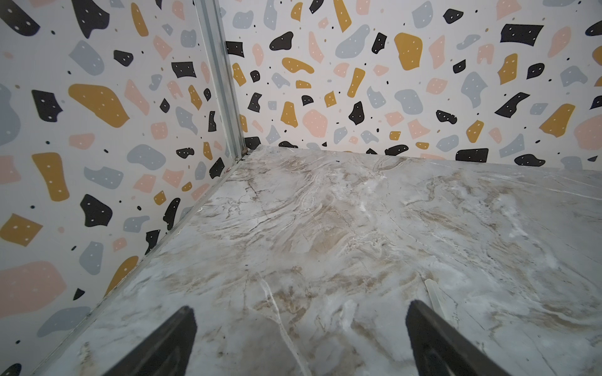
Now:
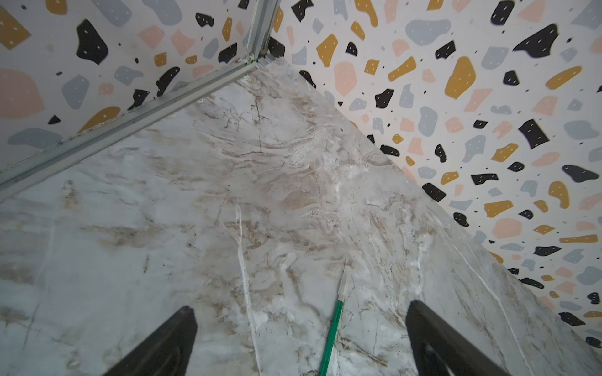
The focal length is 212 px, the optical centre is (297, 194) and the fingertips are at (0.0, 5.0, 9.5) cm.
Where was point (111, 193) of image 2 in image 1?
[128, 335]
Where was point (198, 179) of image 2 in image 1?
[213, 276]
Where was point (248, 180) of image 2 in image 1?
[265, 249]
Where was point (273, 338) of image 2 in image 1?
out of view
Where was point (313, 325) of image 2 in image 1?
out of view
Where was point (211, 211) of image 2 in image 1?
[236, 301]
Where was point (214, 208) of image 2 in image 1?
[238, 296]
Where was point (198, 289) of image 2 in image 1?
out of view
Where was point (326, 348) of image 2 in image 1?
out of view
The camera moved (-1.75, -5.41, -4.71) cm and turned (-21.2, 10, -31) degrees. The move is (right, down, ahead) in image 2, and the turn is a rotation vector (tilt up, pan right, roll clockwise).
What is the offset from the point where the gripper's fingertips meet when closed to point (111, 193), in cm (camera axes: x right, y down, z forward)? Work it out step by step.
Same point in image 1: (128, 335)
Lens distortion: small
Without the rotation = (128, 335) rotated by (21.2, -10, 31) degrees = (43, 139)
Disparity in x = 43 - 111 = -68 px
Pixels from centre = 43 - 297 = -254 px
Depth = (focal length * move right - pixels from centre * move ahead) / disparity = (212 * (-1.75) - (-254) * (-4.71)) / (-68) = (-371 - 1196.34) / (-68) = -1567.34 / (-68) = 23.0 cm
Right of the camera = (x - centre x) * depth / focal length = (111 - 297) * 23.0 / 212 = -20.2 cm
Down from the camera = (y - centre y) * depth / focal length = (193 - 194) * 23.0 / 212 = -0.1 cm
Offset = (right, down, depth) - fingertips = (-20.2, -0.1, 23.0) - (0.0, 5.0, 9.5) = (-20.2, -5.1, 13.5) cm
If I closed now, would that point be between the fingertips? no
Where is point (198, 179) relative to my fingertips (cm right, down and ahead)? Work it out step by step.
Same point in image 1: (213, 276)
Lens distortion: small, but non-square pixels can throw off triangulation
Depth by eye: about 27.9 cm
Right of the camera = (x - centre x) * depth / focal length = (198 - 297) * 27.9 / 212 = -13.0 cm
Down from the camera = (y - centre y) * depth / focal length = (179 - 194) * 27.9 / 212 = -2.0 cm
Offset = (right, down, depth) - fingertips = (-13.0, -2.0, 27.9) - (0.0, 5.0, 9.5) = (-13.0, -7.0, 18.4) cm
If I closed now, would that point be between the fingertips? no
